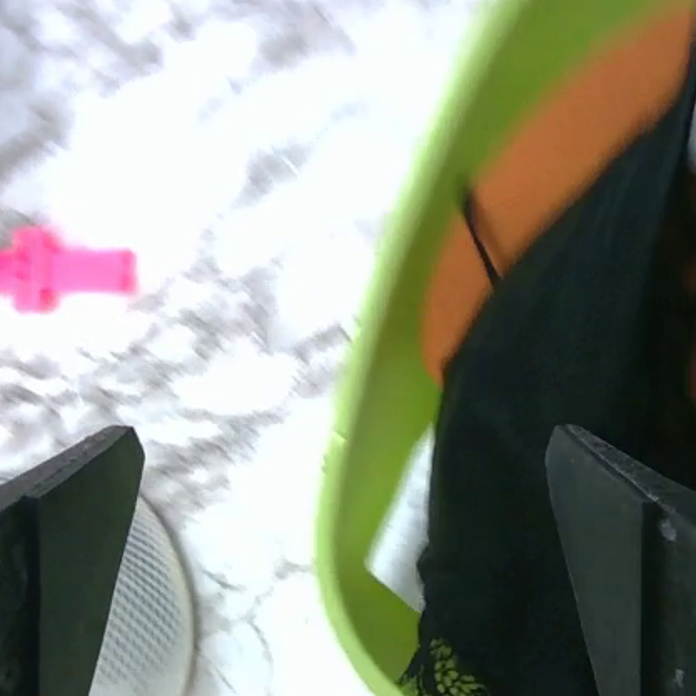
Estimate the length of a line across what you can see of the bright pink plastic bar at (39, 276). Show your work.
Physical size ≈ 5.1 cm
Edge pixels: (39, 227), (39, 311)
Apparent size = 311 − 227 = 84 px
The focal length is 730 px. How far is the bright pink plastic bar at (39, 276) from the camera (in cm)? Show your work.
Distance from the camera = focal length × physical size ÷ apparent size = 730 × 5.1 ÷ 84 = 44.3 cm
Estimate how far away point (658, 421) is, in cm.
18.8
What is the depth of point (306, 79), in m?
0.363
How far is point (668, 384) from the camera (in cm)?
18.7
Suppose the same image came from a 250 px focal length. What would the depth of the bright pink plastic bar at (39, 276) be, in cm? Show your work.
Distance from the camera = focal length × physical size ÷ apparent size = 250 × 5.1 ÷ 84 = 15.2 cm
